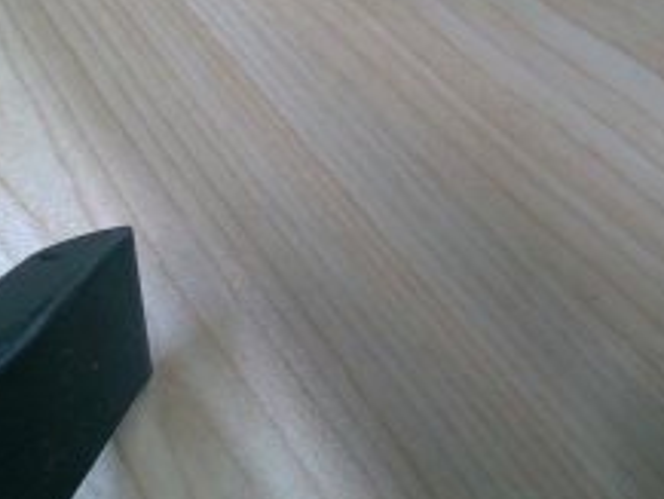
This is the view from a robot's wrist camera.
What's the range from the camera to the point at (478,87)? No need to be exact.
About 13 cm
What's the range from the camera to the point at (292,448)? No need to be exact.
About 11 cm
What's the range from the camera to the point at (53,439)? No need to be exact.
About 7 cm
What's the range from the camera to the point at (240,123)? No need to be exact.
About 13 cm
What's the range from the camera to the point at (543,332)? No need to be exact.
About 11 cm
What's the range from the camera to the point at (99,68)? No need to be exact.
About 14 cm
